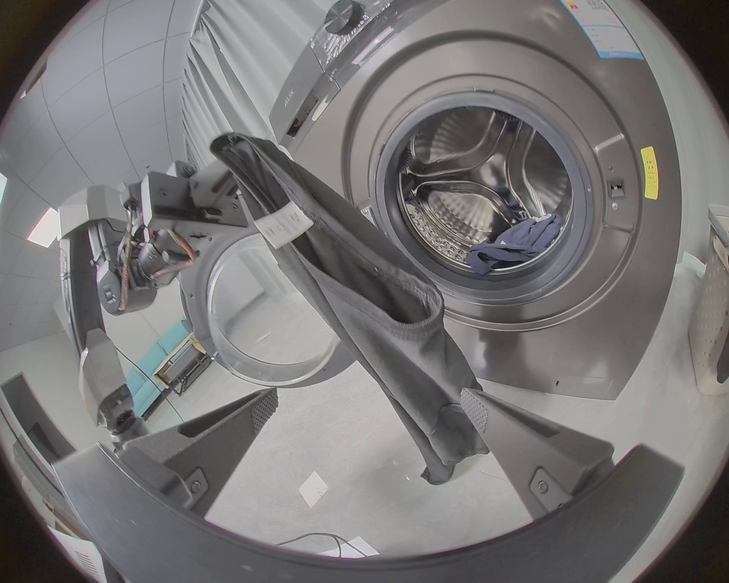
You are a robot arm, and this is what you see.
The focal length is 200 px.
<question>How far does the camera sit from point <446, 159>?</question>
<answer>The depth of point <446, 159> is 45.5 centimetres.</answer>
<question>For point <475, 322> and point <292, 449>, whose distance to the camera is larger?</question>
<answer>Checking point <475, 322> against point <292, 449>, the farther from the camera turns out to be point <292, 449>.</answer>
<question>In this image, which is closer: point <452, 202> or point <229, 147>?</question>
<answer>Between point <229, 147> and point <452, 202>, the nearer to the camera turns out to be point <229, 147>.</answer>
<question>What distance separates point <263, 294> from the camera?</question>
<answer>The distance from the camera to point <263, 294> is 36.9 centimetres.</answer>
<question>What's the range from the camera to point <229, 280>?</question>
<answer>The depth of point <229, 280> is 34.2 centimetres.</answer>
